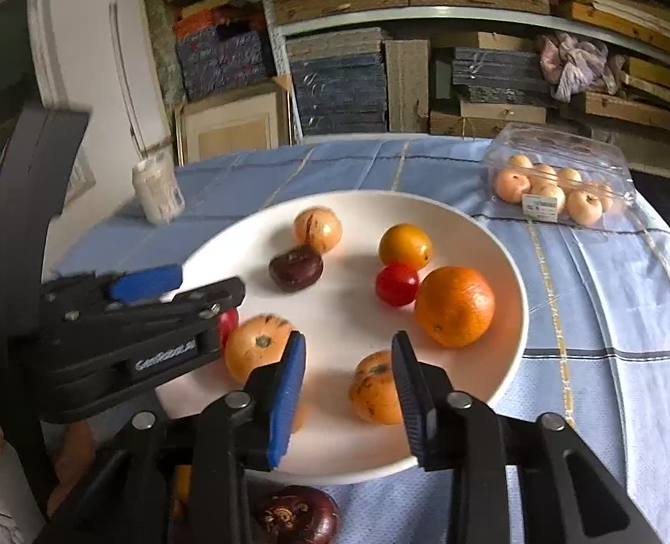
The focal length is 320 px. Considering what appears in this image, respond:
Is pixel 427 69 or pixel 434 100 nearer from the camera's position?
pixel 427 69

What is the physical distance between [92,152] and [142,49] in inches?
22.36

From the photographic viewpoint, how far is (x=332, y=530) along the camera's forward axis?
0.108 m

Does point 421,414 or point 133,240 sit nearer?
point 421,414

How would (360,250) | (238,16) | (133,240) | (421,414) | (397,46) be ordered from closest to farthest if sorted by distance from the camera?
(421,414) → (360,250) → (133,240) → (397,46) → (238,16)

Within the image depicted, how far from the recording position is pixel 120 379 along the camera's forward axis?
8.4 centimetres

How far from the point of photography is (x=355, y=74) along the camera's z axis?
1085 mm

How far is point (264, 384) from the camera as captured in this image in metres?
0.088

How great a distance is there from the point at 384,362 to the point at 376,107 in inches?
48.85

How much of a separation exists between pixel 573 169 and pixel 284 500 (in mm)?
396

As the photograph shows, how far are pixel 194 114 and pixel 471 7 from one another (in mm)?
1281

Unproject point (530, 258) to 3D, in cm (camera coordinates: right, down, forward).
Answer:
(17.2, -1.1, 24.0)

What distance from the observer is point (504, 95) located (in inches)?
36.01

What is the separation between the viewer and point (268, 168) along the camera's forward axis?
1.633ft

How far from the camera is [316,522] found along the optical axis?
10.8 cm

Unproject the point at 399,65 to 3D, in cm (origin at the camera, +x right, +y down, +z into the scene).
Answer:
(24.3, -80.2, 101.7)

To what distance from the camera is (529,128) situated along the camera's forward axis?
305 mm

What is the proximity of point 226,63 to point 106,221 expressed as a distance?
118.5 cm

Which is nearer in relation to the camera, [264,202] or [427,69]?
[264,202]

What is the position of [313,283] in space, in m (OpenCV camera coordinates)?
(-0.017, 0.009, 0.243)

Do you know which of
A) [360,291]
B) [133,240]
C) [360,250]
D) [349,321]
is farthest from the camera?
[133,240]

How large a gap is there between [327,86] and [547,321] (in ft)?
4.138

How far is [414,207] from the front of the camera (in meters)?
0.274
